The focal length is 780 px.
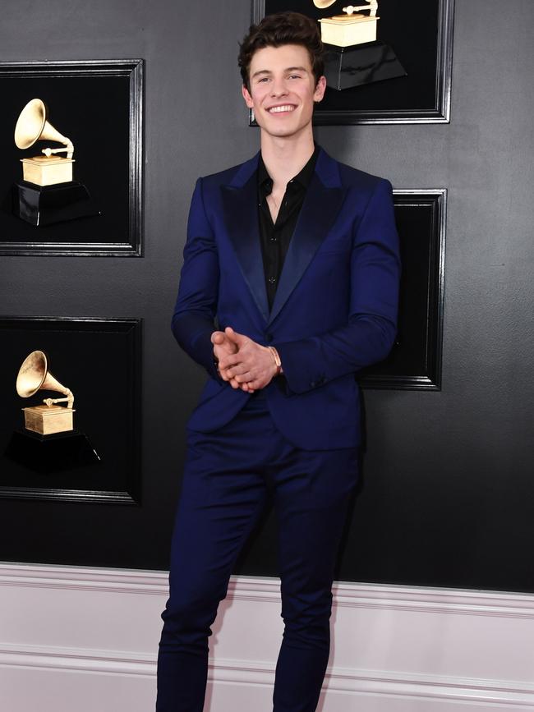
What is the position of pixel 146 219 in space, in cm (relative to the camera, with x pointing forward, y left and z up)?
(276, 42, 48)

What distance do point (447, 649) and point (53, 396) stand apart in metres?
1.68

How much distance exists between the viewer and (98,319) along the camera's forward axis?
2.80 meters

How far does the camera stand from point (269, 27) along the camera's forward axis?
2.17m

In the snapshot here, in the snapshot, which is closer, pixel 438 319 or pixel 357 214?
pixel 357 214

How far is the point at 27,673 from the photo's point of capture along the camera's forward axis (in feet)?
9.50

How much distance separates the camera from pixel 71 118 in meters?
2.77

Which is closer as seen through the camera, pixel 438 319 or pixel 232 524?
pixel 232 524

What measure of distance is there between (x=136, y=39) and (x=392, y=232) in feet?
3.92

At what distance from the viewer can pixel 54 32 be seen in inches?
108

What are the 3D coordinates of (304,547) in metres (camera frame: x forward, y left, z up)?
(2.18, -0.10, -0.53)

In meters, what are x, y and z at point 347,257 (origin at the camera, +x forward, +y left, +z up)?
(2.20, -0.23, 0.28)

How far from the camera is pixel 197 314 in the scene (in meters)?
2.23

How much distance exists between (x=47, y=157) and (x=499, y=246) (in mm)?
1597

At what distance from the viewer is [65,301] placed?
9.27ft

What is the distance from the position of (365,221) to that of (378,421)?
81 centimetres

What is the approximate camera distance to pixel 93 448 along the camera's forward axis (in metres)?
2.86

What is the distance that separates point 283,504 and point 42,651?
131 cm

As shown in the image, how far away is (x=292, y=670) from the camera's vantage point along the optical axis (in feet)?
7.26

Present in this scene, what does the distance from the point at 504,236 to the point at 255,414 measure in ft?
3.58

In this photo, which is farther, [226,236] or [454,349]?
[454,349]
